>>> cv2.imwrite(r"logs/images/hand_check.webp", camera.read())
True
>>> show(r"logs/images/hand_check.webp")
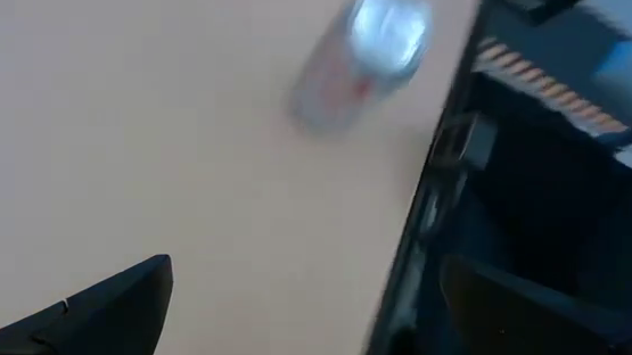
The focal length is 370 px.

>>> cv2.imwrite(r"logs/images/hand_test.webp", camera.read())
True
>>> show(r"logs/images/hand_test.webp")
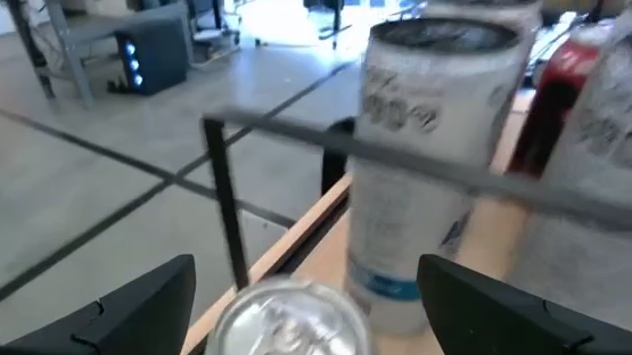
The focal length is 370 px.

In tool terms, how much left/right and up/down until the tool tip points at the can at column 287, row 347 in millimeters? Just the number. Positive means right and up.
(-6, -30)
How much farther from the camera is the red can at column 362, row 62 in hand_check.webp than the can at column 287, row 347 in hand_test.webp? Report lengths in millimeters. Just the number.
134
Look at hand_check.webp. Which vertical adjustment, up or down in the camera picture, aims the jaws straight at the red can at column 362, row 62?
up
